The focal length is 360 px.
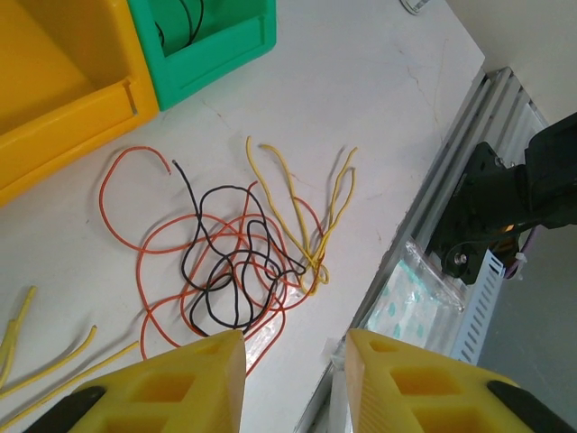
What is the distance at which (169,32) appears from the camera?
26.9 cm

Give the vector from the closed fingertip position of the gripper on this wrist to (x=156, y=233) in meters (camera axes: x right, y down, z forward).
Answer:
(-0.087, -0.024, 0.135)

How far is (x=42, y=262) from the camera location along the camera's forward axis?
198 mm

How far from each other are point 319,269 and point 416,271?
0.12 metres

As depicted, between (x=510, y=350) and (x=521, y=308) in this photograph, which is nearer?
(x=510, y=350)

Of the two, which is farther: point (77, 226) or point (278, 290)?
point (278, 290)

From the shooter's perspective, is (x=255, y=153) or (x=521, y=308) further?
(x=521, y=308)

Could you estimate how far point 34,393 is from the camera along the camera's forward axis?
0.598 feet

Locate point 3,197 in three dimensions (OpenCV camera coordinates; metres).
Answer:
(-0.137, -0.009, 0.168)

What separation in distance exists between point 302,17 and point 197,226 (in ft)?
0.81

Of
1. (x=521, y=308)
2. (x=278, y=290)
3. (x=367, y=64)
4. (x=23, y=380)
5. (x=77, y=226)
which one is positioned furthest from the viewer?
(x=521, y=308)

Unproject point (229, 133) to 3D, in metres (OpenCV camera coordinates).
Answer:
(-0.047, -0.065, 0.280)

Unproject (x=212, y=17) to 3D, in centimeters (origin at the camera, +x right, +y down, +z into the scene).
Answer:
(-6.4, -16.4, 29.2)

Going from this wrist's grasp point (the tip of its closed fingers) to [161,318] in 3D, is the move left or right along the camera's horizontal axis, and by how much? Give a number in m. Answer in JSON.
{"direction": "left", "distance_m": 0.082}

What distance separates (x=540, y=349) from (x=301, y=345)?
347mm

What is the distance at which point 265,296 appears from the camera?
262mm

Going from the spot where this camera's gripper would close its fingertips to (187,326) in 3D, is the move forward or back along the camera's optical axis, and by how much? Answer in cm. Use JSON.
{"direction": "forward", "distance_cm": 13.4}

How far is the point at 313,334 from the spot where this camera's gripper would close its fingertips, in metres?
0.19

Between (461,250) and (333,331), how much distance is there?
0.19m

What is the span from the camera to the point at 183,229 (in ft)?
0.80

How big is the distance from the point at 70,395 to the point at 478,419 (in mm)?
69

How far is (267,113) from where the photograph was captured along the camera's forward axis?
304 mm

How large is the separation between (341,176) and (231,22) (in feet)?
0.51

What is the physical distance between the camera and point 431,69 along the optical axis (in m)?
0.46

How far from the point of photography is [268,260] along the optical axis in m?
0.27

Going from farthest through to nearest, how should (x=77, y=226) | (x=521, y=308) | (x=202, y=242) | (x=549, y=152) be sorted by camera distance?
(x=521, y=308) → (x=549, y=152) → (x=202, y=242) → (x=77, y=226)

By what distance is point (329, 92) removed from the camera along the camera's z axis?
1.143 ft
